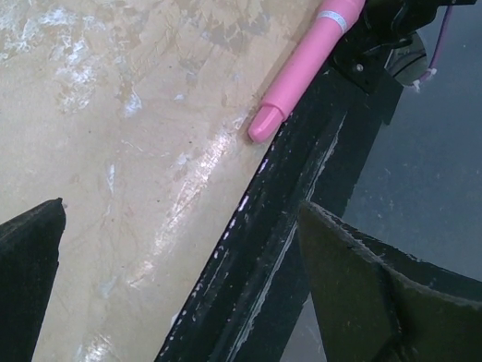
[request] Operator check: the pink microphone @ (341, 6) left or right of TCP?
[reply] I'm going with right.
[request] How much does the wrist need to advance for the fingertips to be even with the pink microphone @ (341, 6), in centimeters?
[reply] 32.9 centimeters.
